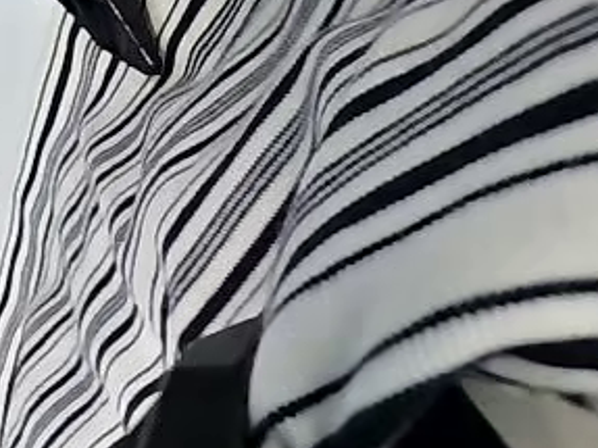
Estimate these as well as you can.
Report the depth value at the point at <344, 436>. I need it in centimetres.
6.1
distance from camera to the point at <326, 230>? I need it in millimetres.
79
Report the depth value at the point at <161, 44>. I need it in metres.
0.182
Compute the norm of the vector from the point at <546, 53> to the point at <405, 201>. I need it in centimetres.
2.5
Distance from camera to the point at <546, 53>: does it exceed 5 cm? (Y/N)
Y
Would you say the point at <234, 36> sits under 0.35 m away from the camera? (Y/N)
Y
